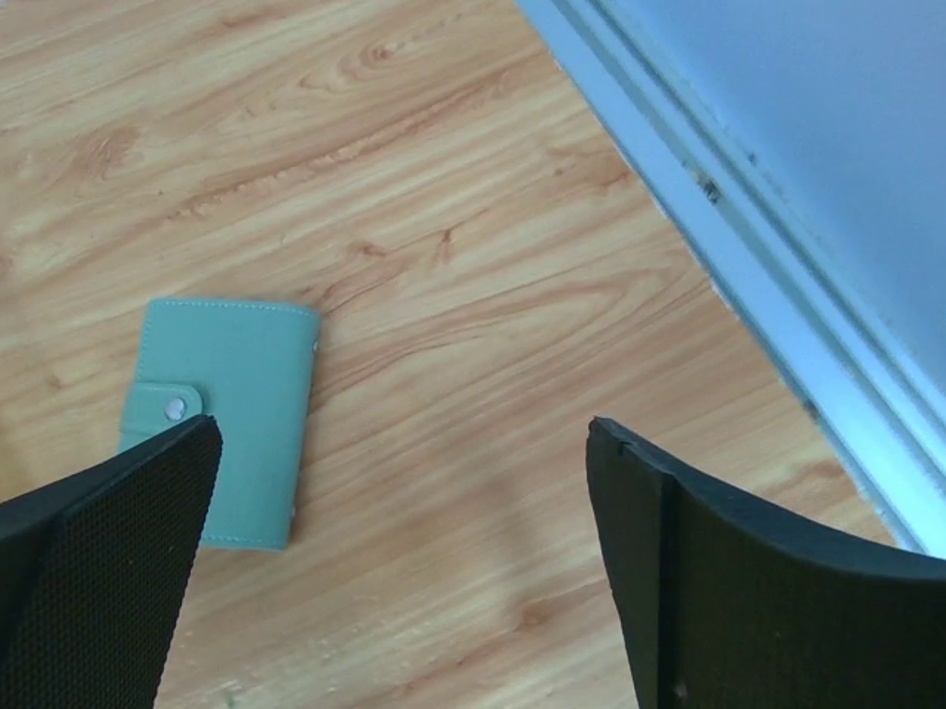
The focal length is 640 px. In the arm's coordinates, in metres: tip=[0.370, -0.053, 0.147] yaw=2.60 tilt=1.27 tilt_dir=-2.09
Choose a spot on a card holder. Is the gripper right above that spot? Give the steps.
Card holder: pixel (226, 358)
Where the gripper would land: (433, 516)
Error right in the image ≈ -0.087 m
Error up in the image ≈ 0.062 m
Image right, in the arm's axes = (cos(yaw), sin(yaw)) = (cos(2.60), sin(2.60)) = (-0.857, 0.516)
Image up, in the arm's axes = (-sin(yaw), cos(yaw)) = (-0.516, -0.857)
Move = error right · image right + error up · image up = -0.087 · (-0.857, 0.516) + 0.062 · (-0.516, -0.857) = (0.043, -0.098) m
New position = tip + move = (0.370, -0.053) + (0.043, -0.098) = (0.413, -0.151) m
Distance to move = √(0.043² + (-0.098)²) = 0.107 m
Lined up (within 0.02 m)? 0.107 ≥ 0.02, so no
